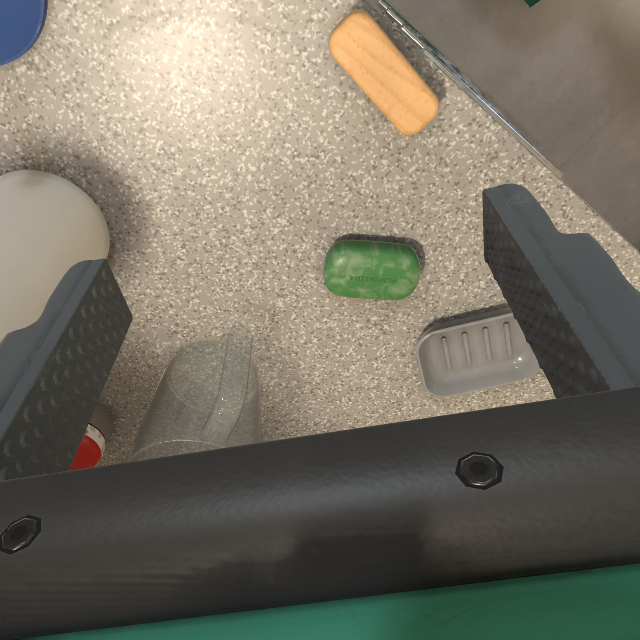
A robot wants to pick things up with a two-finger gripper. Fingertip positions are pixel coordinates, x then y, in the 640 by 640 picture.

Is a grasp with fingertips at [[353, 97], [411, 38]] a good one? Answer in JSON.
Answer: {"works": true}

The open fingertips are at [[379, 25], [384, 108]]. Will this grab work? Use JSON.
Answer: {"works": false, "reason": "too_narrow"}

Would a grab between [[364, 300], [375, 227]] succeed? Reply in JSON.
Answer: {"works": true}

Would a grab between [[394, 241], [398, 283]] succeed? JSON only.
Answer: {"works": false, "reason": "too_narrow"}

